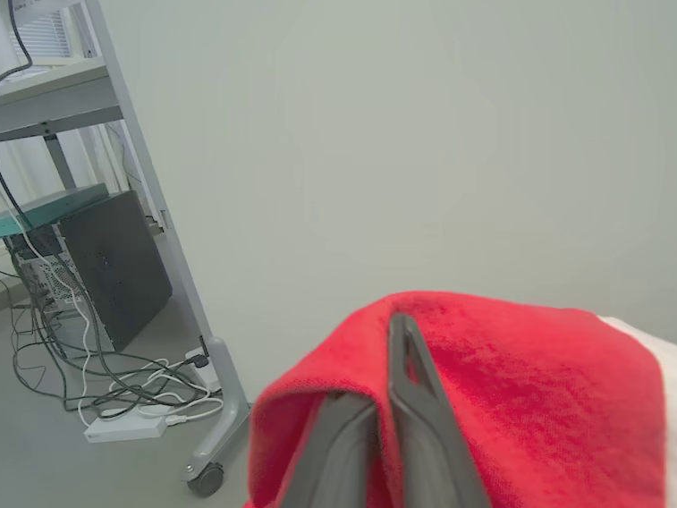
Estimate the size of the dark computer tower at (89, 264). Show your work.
True size ≈ 46.7 cm
Opposite edges: (69, 214), (123, 348)
Size in the image = √((123 - 69)² + (348 - 214)²) = 144 px
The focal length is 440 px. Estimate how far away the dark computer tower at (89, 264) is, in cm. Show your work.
Depth = focal length × true size / size in the image = 440 × 46.7 / 144 = 142.7 cm
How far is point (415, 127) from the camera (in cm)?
62.3
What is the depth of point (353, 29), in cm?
58.6
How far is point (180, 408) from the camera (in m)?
1.096
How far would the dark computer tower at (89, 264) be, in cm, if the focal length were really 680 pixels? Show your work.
Depth = focal length × true size / size in the image = 680 × 46.7 / 144 = 220.5 cm
